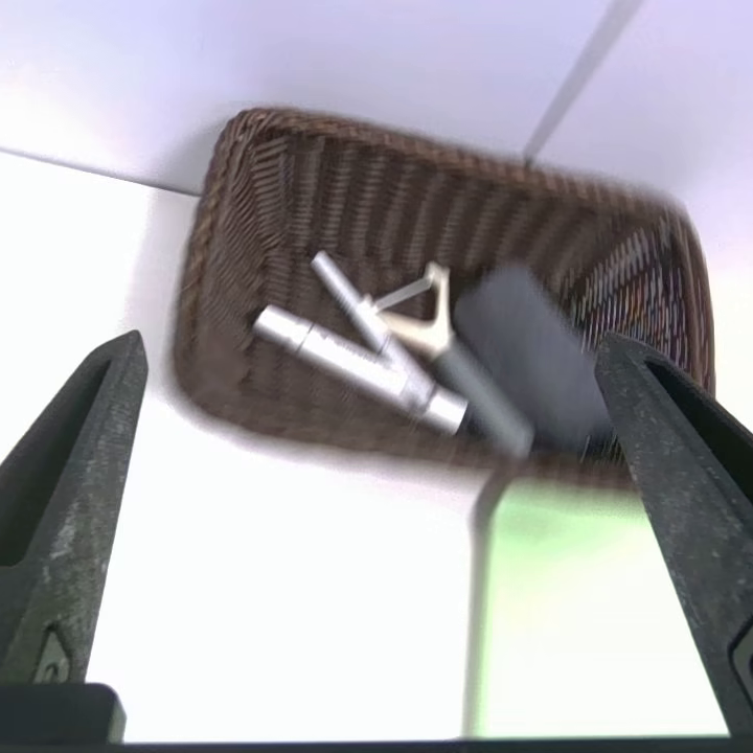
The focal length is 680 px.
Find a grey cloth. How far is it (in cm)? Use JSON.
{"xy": [518, 333], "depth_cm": 46.1}
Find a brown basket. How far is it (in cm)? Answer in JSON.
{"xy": [327, 184], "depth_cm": 44.8}
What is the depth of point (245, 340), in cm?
43.6
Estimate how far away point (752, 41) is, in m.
0.33
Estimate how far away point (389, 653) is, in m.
0.39
